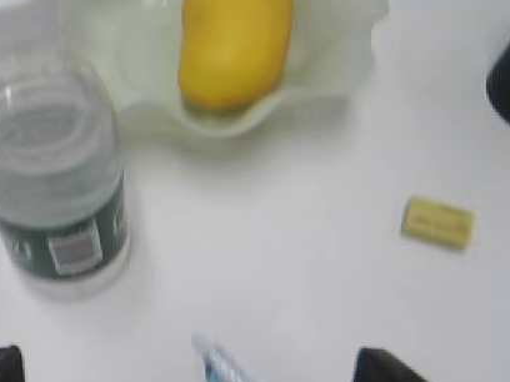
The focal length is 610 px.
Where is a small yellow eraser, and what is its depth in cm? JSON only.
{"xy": [448, 225], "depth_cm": 31.8}
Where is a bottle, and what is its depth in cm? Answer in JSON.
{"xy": [34, 111], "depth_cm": 20.8}
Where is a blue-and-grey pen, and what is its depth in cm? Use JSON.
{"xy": [225, 375], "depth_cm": 28.1}
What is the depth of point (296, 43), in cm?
39.0
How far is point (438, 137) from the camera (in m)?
0.36
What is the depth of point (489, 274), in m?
0.32
